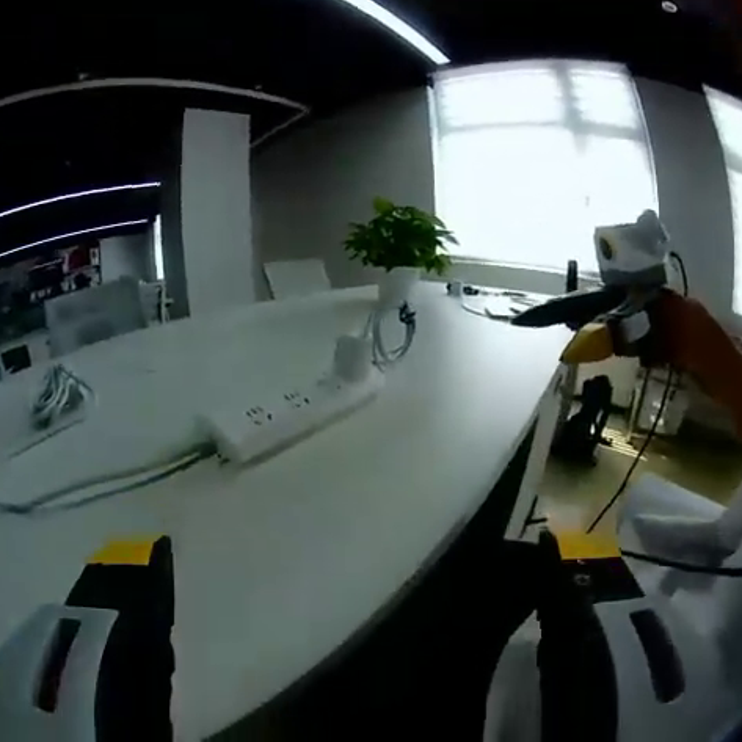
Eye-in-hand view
Operator: From this photo, how wide is the white power strip? I need it in centimeters. Just the number.
Robot: 4.8
Operator: which one is more distant the white power strip or the plant
Robot: plant
